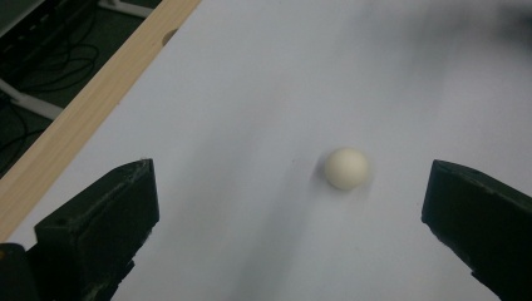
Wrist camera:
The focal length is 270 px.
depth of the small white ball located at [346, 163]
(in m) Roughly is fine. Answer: 0.25 metres.
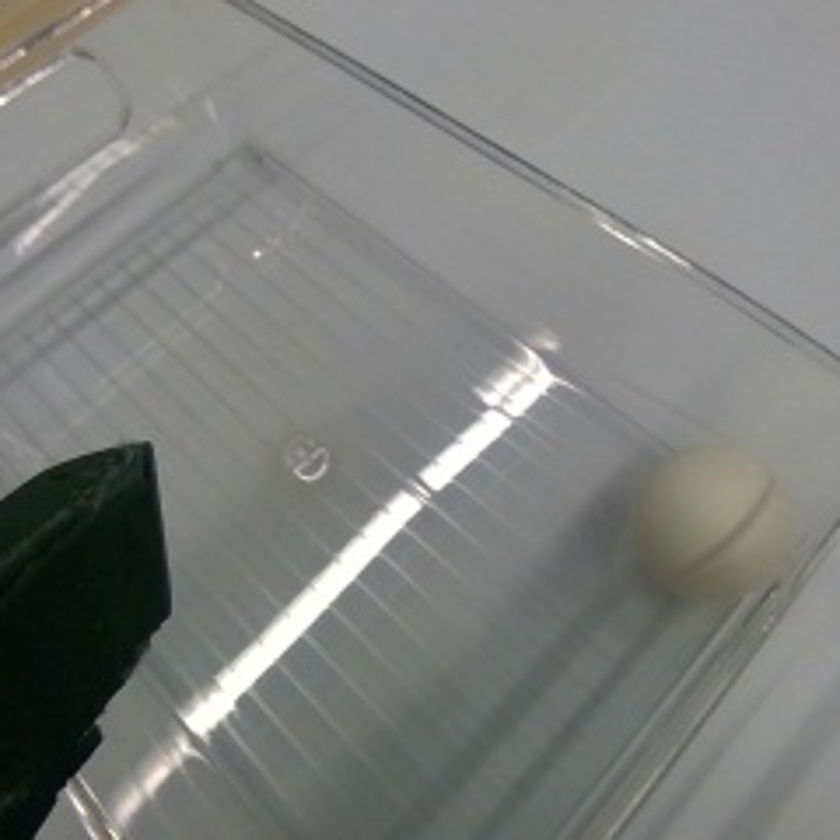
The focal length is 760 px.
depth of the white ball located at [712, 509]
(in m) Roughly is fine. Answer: 0.18 metres.
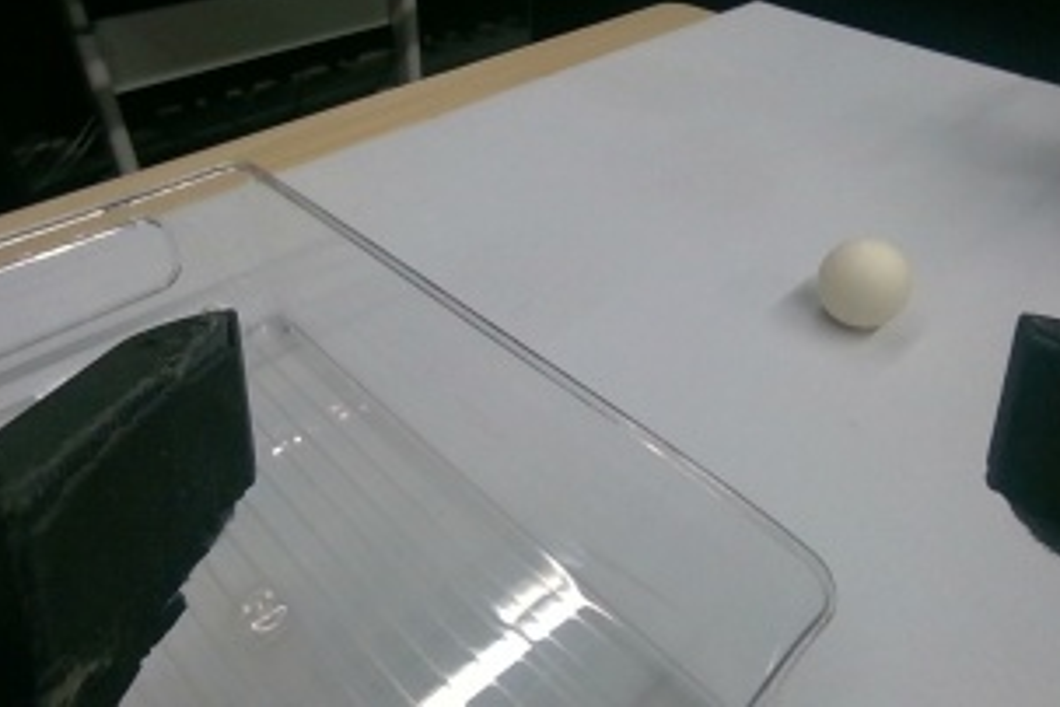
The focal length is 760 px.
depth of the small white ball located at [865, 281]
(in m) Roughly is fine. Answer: 0.33 metres.
